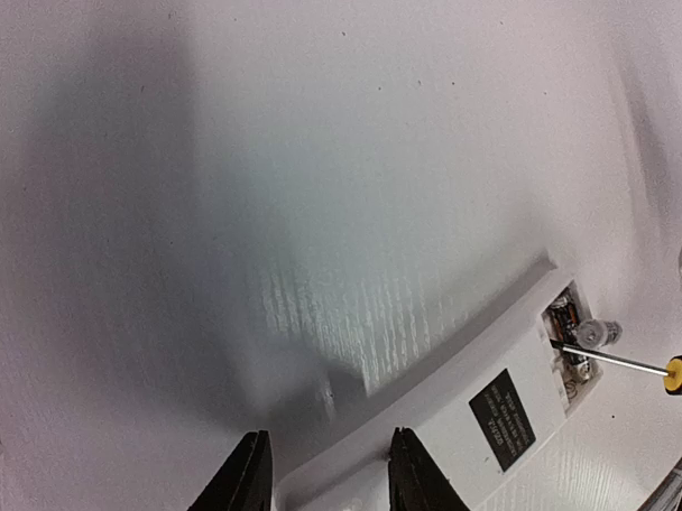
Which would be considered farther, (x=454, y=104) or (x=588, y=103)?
(x=588, y=103)

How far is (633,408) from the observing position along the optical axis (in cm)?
17.5

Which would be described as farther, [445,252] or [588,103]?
[588,103]

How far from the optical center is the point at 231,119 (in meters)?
0.09

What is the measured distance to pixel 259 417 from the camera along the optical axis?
3.89 inches

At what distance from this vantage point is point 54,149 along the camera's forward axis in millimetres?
77

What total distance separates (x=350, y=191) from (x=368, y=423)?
68mm

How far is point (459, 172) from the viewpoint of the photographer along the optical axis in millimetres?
118

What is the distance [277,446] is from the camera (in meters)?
0.10

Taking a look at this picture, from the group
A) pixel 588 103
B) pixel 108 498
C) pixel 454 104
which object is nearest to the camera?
pixel 108 498

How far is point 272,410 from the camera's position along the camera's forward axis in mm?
100

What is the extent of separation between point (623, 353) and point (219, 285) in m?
0.20

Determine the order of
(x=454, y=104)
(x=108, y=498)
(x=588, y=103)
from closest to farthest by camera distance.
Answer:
(x=108, y=498) < (x=454, y=104) < (x=588, y=103)

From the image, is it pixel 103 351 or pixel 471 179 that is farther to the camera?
pixel 471 179

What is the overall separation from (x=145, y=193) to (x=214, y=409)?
0.197 feet

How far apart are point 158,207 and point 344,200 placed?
50mm

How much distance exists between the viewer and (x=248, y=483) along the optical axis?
0.07 m

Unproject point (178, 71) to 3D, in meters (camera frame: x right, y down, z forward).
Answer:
(-0.043, -0.049, 0.087)

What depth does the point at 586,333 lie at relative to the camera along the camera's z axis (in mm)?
128

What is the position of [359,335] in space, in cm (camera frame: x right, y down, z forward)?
(0.5, 2.3, 10.8)

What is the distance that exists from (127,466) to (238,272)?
0.218ft

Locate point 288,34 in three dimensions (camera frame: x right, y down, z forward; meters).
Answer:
(-0.015, -0.064, 0.097)

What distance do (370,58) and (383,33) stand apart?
0.01 meters
